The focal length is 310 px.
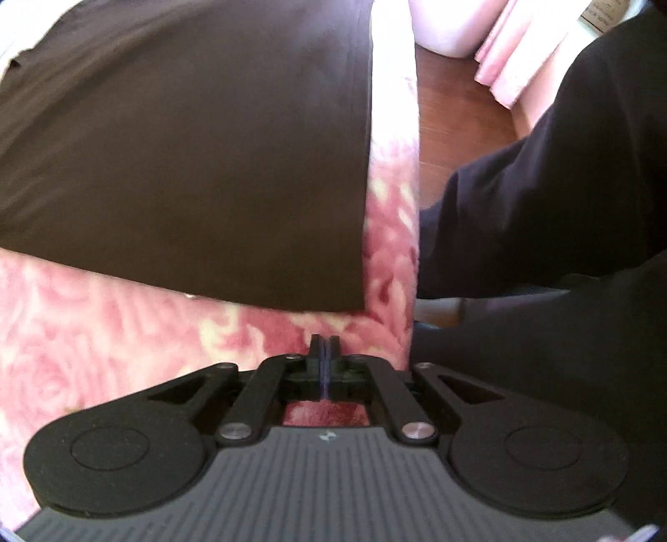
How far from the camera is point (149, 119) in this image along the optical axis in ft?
0.624

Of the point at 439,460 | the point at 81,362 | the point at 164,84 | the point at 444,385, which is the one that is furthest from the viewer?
the point at 164,84

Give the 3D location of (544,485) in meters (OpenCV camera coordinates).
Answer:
(0.040, 0.039, 0.037)

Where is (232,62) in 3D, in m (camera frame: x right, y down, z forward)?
(-0.085, -0.183, 0.213)

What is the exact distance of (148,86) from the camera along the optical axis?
0.200m

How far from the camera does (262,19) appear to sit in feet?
0.772

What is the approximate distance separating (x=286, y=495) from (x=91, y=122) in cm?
30.1

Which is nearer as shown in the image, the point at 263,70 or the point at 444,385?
the point at 444,385

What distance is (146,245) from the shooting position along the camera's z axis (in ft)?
0.549

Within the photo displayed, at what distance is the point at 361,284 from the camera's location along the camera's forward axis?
18.1 cm

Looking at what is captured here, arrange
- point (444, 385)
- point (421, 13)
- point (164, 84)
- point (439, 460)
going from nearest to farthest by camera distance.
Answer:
1. point (439, 460)
2. point (444, 385)
3. point (164, 84)
4. point (421, 13)

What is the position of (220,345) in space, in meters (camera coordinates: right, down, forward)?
(-0.060, 0.038, 0.158)

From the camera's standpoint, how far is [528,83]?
2.726 feet

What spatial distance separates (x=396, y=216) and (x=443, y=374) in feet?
0.422

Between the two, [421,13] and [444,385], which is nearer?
[444,385]

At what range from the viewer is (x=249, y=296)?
6.78 inches

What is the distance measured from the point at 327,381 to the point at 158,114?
8.97 inches

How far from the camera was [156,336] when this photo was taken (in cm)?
15.0

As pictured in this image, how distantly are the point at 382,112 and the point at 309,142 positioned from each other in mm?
73

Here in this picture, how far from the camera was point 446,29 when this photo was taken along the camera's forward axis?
35.00 inches

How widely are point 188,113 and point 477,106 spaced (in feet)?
3.908

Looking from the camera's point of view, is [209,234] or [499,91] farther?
[499,91]

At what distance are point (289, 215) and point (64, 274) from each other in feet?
0.542
